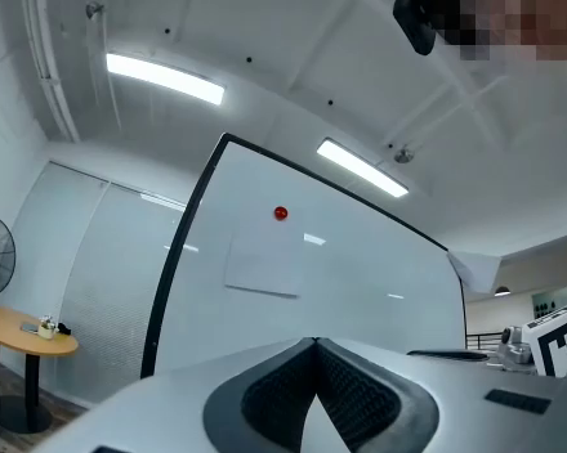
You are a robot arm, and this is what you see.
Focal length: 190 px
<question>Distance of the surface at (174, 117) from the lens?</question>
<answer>About 2.55 meters</answer>
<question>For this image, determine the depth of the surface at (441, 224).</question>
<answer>About 2.61 meters</answer>
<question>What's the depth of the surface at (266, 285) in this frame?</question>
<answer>About 0.36 meters</answer>
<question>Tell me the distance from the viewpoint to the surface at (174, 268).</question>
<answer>About 0.31 meters</answer>
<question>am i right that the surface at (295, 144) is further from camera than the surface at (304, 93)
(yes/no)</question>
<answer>Yes</answer>
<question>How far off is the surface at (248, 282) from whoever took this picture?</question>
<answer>About 0.35 meters</answer>
